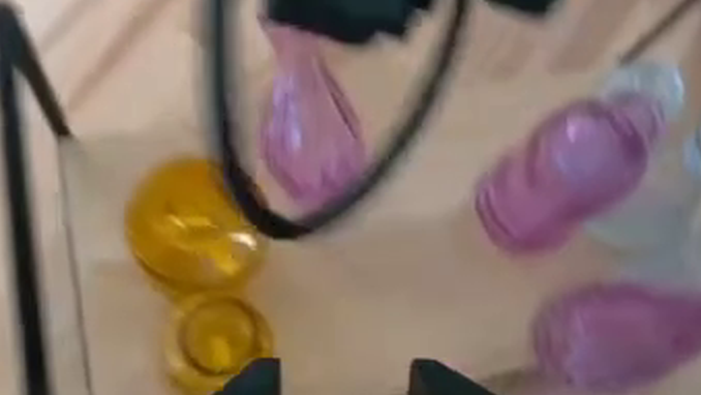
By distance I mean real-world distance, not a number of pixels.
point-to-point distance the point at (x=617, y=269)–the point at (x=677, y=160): 100 mm
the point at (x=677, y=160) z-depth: 385 mm
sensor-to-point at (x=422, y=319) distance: 417 mm
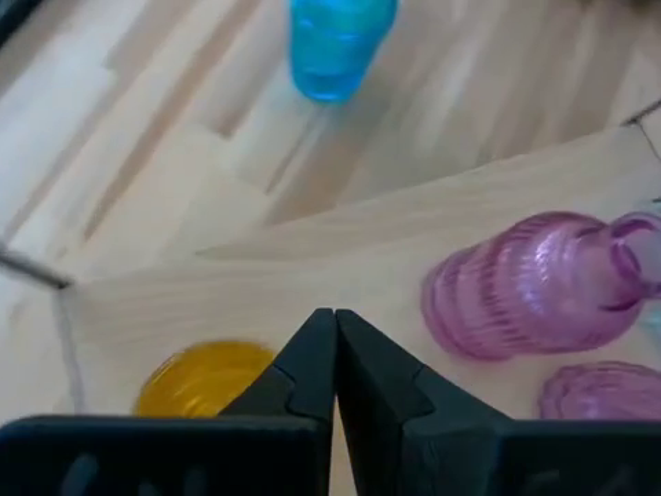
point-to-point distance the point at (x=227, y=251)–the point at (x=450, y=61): 255 mm
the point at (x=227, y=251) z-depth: 260 mm
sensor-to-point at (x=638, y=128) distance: 335 mm
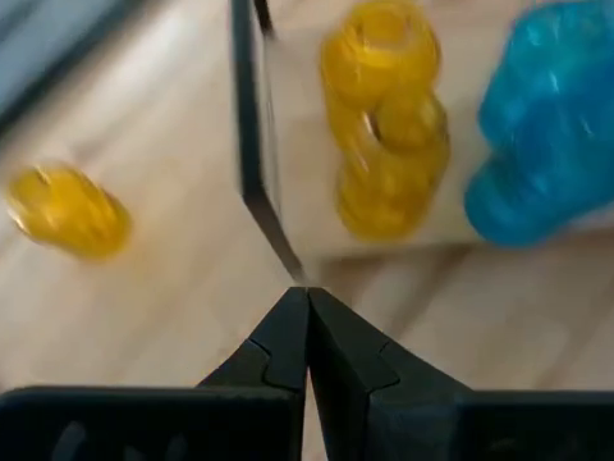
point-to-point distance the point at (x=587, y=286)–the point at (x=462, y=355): 108 mm
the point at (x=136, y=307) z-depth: 338 mm
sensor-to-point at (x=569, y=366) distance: 311 mm
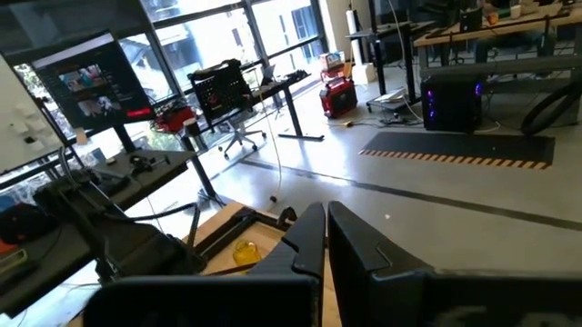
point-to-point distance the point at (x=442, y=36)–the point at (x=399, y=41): 1106 mm
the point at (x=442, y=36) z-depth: 2600 mm
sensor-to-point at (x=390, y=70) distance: 4645 mm
